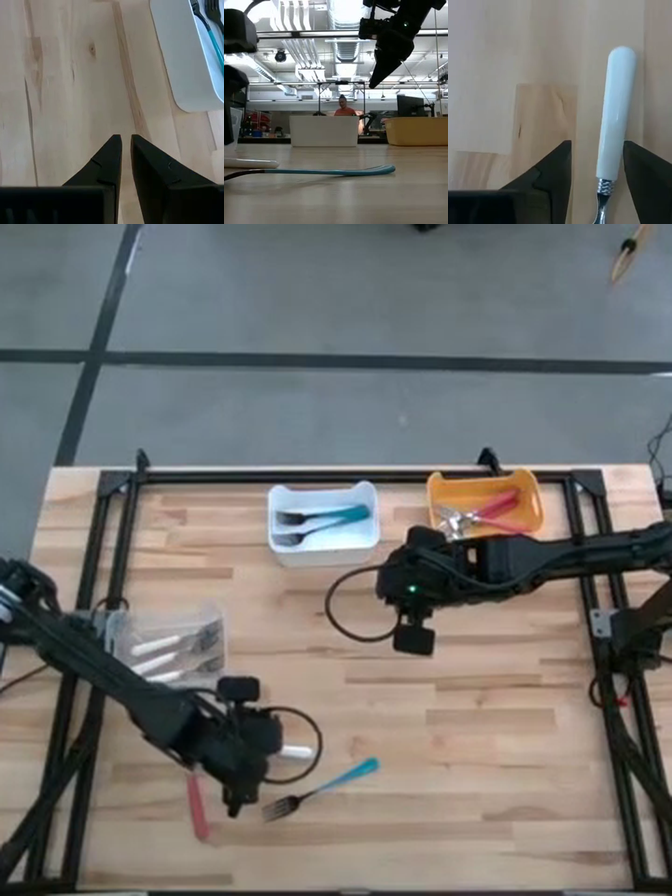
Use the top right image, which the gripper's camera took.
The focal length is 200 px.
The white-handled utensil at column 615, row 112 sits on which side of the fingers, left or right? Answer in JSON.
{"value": "right"}
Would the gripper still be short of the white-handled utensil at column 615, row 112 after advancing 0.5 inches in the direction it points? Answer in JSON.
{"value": true}
